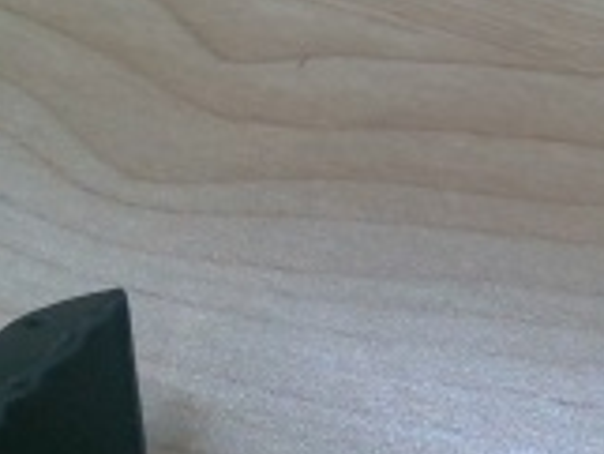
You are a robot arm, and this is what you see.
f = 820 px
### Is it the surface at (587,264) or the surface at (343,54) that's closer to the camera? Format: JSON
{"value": "surface at (587,264)"}

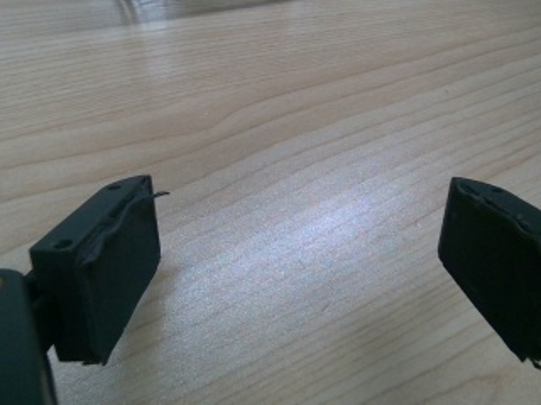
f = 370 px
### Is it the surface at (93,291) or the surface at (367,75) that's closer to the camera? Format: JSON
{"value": "surface at (93,291)"}

